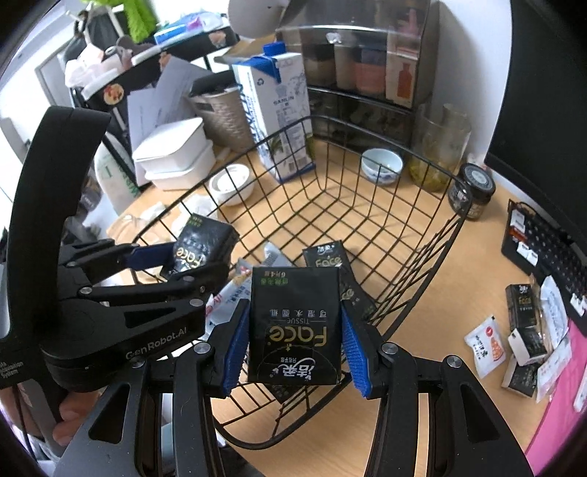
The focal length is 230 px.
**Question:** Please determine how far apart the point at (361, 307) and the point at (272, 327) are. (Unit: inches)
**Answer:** 5.1 inches

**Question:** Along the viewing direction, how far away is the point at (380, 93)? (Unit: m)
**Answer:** 0.256 meters

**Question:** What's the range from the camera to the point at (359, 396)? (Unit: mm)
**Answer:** 189 millimeters

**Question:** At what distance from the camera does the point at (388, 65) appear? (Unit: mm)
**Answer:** 211 millimeters

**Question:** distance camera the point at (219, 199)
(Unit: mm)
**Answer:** 327 millimeters

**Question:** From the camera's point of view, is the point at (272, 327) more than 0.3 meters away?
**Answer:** no

